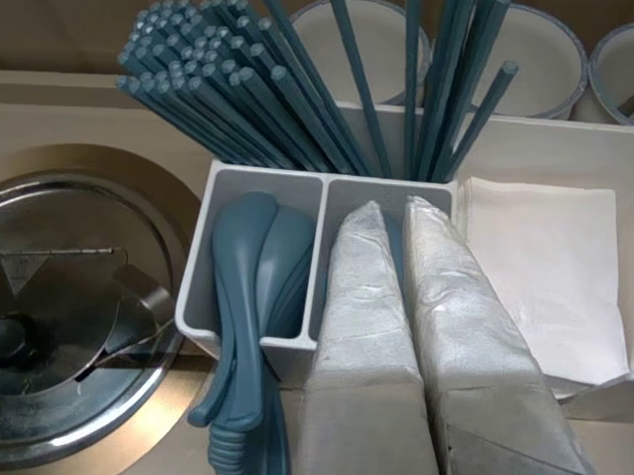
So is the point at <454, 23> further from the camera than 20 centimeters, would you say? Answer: Yes
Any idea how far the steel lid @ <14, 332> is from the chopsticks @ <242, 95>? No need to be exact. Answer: My estimate is 27 centimeters.
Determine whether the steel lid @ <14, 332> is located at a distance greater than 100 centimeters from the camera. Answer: No
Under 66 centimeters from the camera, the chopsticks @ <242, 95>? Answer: Yes
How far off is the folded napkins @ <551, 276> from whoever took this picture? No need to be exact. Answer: 35 centimeters from the camera.
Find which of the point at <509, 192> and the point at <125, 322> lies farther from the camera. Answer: That would be the point at <125, 322>.
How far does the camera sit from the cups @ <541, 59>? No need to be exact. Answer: Roughly 40 centimeters.
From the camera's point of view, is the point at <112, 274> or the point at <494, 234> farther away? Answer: I'd go with the point at <112, 274>.
